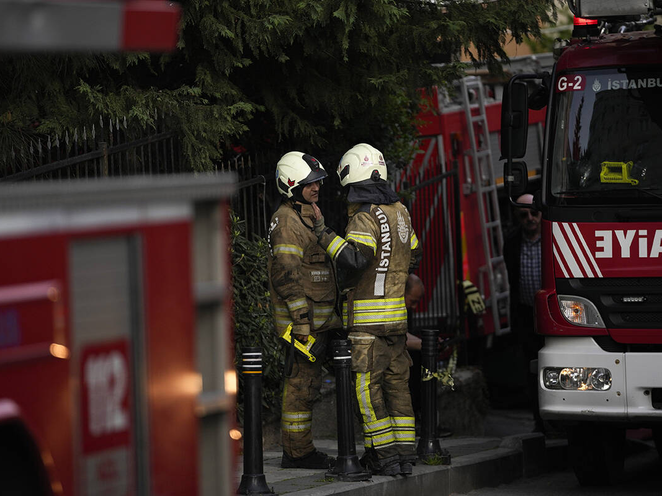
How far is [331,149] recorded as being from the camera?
21032mm

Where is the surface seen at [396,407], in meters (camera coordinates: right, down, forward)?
(0.42, 1.02, 15.19)

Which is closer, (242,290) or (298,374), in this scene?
(298,374)

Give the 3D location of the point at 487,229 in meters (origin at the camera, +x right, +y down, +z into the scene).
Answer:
(1.69, -0.20, 25.55)

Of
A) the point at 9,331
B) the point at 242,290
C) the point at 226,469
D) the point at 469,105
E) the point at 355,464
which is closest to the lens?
the point at 9,331

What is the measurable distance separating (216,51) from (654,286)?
4.50 m

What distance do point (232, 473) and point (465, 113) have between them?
731 inches

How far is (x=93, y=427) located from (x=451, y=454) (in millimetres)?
11776

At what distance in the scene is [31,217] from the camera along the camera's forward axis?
19.2 ft

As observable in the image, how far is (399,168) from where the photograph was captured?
22325 mm

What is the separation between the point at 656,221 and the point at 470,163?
10659 mm

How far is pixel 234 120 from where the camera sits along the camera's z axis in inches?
700

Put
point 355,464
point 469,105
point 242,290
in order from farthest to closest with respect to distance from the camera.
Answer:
point 469,105
point 242,290
point 355,464

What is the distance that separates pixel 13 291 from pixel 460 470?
10.9 m

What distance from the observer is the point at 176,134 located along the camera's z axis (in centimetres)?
1715

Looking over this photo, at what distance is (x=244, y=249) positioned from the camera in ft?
60.9

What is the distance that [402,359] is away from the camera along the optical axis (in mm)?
15357

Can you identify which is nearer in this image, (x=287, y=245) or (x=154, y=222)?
(x=154, y=222)

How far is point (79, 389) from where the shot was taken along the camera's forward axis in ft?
19.7

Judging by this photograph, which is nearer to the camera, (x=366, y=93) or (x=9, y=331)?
(x=9, y=331)

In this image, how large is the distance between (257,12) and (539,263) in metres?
4.75

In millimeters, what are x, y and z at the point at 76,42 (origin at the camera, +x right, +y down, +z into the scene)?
(-633, -512, 5902)

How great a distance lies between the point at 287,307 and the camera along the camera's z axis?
1521 cm
